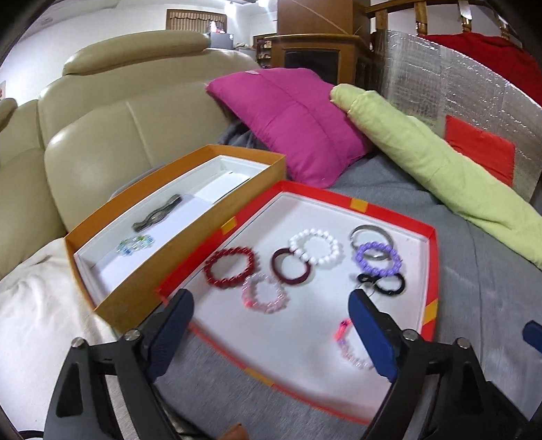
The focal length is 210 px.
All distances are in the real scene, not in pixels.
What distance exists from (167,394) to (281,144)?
0.425 m

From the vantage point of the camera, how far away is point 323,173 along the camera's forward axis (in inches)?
15.54

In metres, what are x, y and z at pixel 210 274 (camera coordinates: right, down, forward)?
(-0.070, 0.062, 0.234)

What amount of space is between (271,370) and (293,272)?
0.369 feet

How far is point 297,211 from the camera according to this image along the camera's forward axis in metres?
0.327

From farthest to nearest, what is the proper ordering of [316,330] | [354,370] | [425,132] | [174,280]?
1. [425,132]
2. [174,280]
3. [316,330]
4. [354,370]

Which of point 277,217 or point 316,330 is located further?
point 277,217

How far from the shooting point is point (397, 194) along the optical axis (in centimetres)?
37.3

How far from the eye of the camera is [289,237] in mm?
282

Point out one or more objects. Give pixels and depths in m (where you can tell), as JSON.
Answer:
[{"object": "grey blanket", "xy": [477, 290]}, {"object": "orange box", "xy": [131, 301], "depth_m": 0.172}, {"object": "clear glass-bead bracelet", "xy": [135, 244]}, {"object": "white-lined tray", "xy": [429, 270], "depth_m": 0.208}, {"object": "purple bead bracelet", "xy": [378, 262]}, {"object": "white bead bracelet", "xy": [315, 247]}]

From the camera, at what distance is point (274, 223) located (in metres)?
0.306

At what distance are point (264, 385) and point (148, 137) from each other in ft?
1.554

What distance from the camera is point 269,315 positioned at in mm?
194

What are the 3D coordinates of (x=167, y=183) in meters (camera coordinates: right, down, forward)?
(-0.199, -0.073, 0.372)

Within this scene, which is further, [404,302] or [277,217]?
[277,217]

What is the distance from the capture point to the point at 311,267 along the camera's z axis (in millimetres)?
239

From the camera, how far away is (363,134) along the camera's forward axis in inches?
17.84

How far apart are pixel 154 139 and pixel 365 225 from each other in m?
0.438
